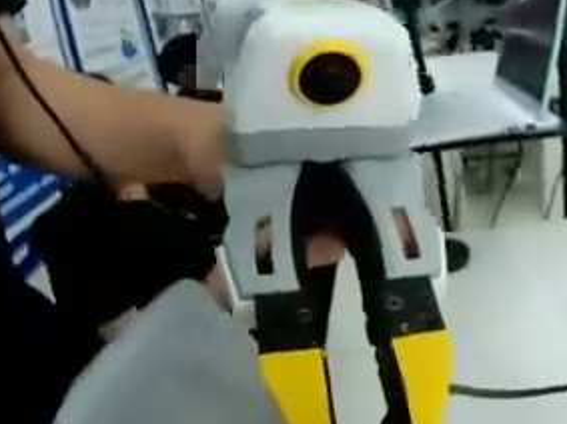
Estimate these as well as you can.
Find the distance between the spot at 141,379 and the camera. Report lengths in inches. 10.7
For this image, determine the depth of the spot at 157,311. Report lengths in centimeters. 30.5
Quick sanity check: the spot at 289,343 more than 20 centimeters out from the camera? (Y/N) N
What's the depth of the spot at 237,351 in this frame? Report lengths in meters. 0.338
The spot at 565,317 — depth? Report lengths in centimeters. 35.3
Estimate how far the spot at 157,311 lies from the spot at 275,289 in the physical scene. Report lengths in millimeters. 186
